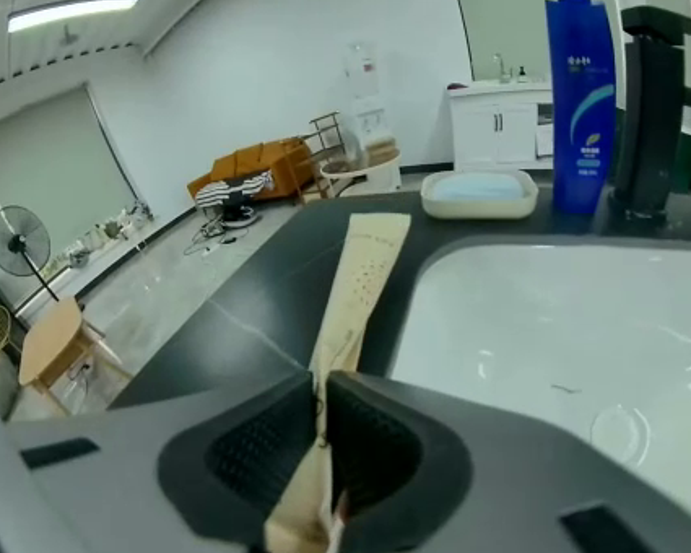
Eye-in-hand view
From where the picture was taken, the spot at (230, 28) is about 1.863m away.
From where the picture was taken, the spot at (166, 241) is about 2.875m away.
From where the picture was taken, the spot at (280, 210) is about 2.574m away.
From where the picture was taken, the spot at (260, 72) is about 2.201m away.
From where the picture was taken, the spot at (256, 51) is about 2.025m away.
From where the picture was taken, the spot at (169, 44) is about 2.079m away.
